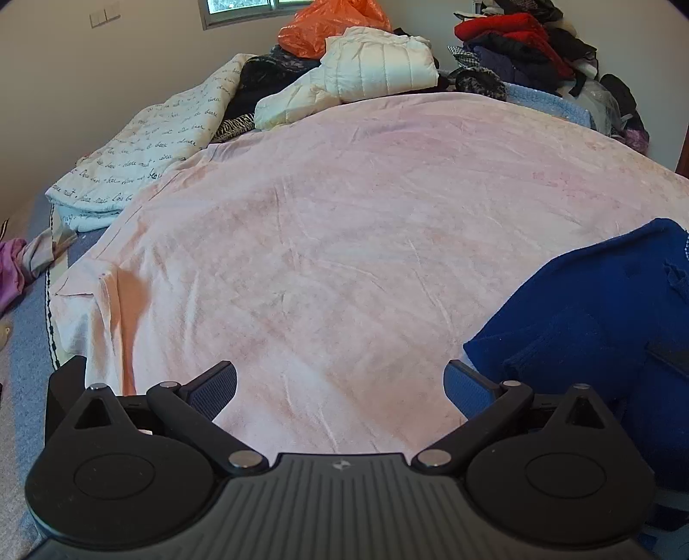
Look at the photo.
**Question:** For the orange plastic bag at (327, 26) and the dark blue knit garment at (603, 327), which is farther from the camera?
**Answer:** orange plastic bag

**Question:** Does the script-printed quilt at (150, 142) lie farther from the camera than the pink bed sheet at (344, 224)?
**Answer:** Yes

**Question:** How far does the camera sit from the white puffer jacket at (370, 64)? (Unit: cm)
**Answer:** 64.7

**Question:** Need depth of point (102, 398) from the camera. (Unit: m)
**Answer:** 0.075

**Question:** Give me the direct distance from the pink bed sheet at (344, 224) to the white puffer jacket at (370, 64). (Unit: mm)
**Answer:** 579

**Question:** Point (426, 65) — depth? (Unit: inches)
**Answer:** 24.6

